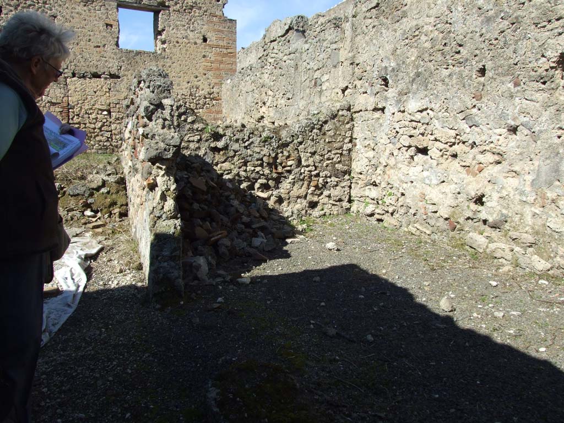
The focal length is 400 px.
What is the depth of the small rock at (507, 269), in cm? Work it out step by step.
Endpoints: (498, 270), (514, 268)
Physical size ≈ 17.0 cm
Apparent size = √((514 - 498)² + (270 - 268)²) = 16 px
Distance from the camera = focal length · physical size / apparent size = 400 · 17.0 / 16 = 425.0 cm
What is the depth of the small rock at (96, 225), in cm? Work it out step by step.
Endpoints: (88, 227), (105, 223)
Physical size ≈ 24.2 cm
Apparent size = √((105 - 88)² + (227 - 223)²) = 17 px
Distance from the camera = focal length · physical size / apparent size = 400 · 24.2 / 17 = 569.4 cm
